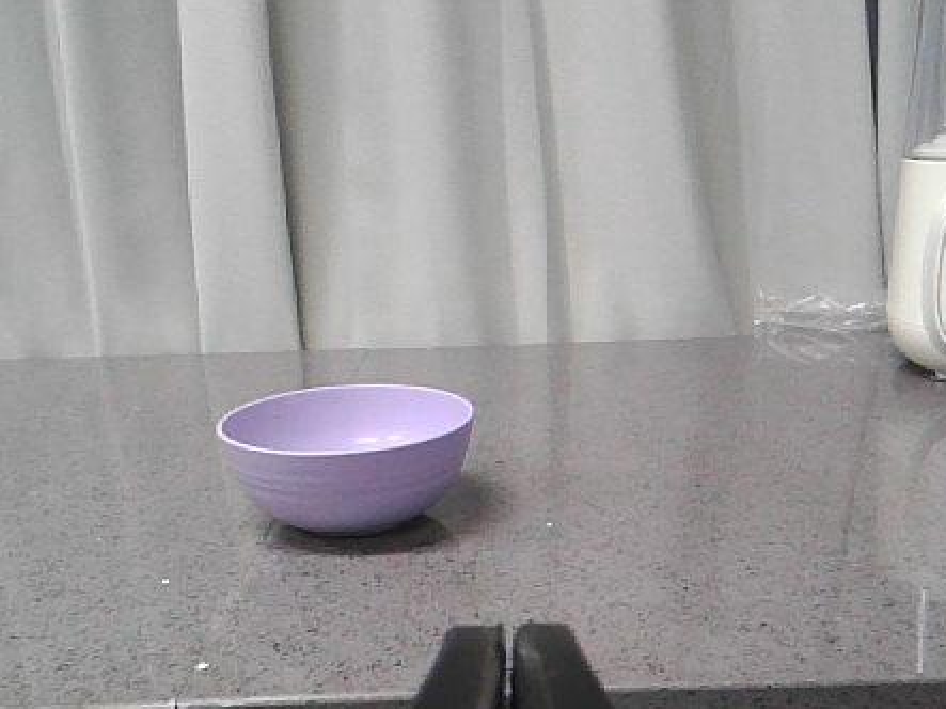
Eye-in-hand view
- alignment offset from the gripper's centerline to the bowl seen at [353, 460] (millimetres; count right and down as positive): [-69, 114]
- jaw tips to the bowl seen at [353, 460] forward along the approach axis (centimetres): 35.3
